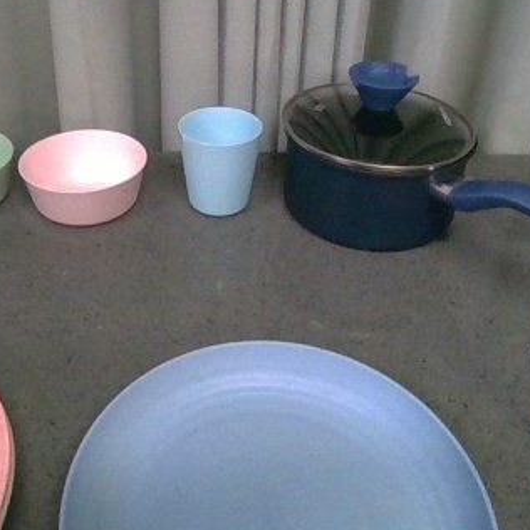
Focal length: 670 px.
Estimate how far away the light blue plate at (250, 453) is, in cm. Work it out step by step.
Physical size ≈ 21.6 cm
Opposite edges: (76, 456), (467, 456)
Size in the image = 467 − 76 = 391 px
Depth = focal length × physical size ÷ size in the image = 670 × 21.6 ÷ 391 = 37.0 cm
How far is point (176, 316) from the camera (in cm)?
50.5
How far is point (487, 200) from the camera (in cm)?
50.4
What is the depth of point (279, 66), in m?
0.677
